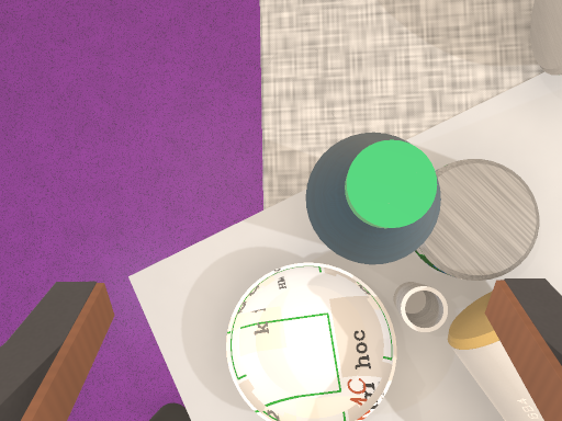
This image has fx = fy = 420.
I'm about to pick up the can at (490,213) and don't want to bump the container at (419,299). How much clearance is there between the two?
0.5 inches
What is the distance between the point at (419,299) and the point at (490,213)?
3.3 inches
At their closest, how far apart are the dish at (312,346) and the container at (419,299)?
0.3 inches
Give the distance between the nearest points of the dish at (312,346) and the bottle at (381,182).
0.5 inches
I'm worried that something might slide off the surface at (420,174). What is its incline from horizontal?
0°
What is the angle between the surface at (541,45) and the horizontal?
90°
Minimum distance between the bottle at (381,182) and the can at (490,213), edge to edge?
0.3 inches
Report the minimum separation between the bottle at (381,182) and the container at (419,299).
1.3 inches
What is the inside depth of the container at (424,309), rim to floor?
1.6 inches
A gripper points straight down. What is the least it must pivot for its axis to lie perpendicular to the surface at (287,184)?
0°
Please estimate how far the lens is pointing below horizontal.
83°
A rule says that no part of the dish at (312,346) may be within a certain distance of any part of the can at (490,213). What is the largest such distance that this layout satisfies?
1.7 inches
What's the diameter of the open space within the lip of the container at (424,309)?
1.0 inches
